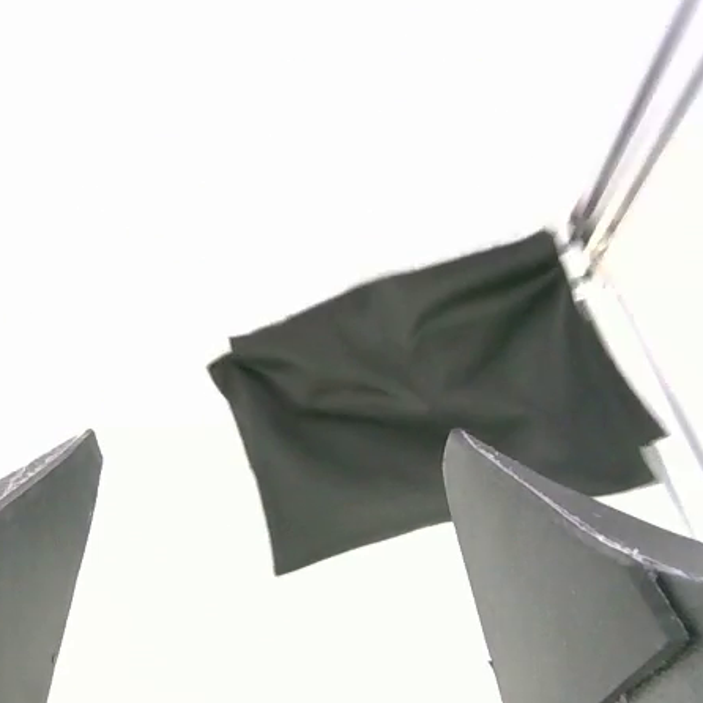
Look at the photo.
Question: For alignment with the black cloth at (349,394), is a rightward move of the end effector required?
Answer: Yes

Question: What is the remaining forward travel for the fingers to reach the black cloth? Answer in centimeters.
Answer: 17.7

